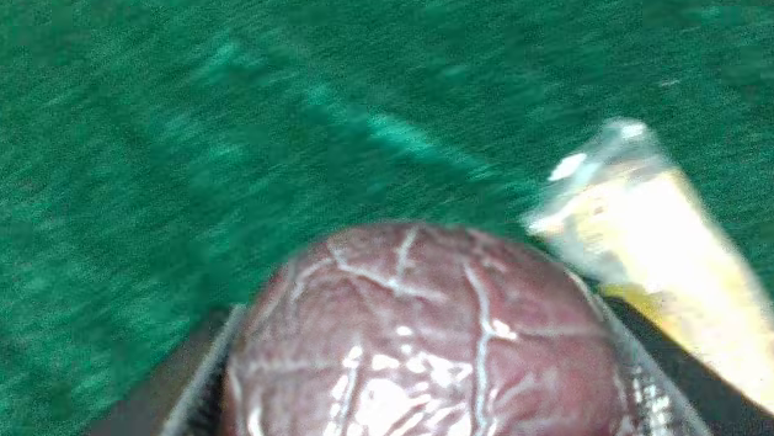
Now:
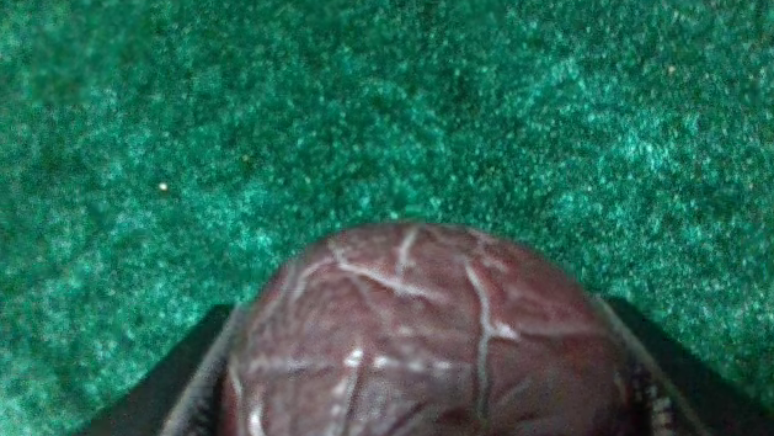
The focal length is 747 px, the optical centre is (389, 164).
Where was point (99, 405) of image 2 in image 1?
out of view
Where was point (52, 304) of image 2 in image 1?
out of view
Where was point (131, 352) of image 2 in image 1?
out of view
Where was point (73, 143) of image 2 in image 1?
out of view
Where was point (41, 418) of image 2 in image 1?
out of view
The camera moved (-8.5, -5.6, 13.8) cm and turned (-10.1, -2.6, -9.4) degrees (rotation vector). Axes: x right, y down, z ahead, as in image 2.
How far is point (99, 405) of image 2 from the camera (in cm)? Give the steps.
Same point in image 1: out of view, so can't triangulate
Depth by eye ~ 13.8 cm
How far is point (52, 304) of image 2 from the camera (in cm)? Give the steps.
Same point in image 1: out of view, so can't triangulate
Depth by eye ~ 13.5 cm
